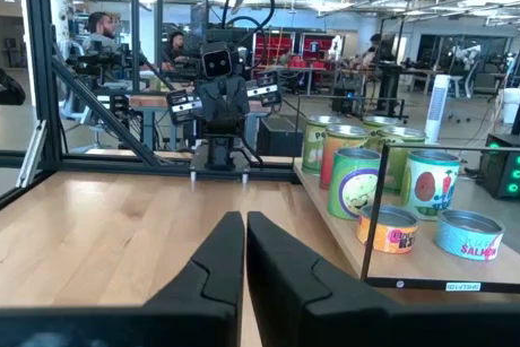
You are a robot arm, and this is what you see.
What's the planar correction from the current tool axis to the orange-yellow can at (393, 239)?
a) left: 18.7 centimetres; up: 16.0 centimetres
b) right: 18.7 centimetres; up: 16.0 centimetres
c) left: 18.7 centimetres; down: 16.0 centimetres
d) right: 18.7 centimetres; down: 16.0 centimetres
d) right: 18.7 centimetres; down: 16.0 centimetres

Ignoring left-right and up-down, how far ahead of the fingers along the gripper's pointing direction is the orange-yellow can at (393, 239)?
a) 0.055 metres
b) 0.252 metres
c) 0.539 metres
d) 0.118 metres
b) 0.252 metres

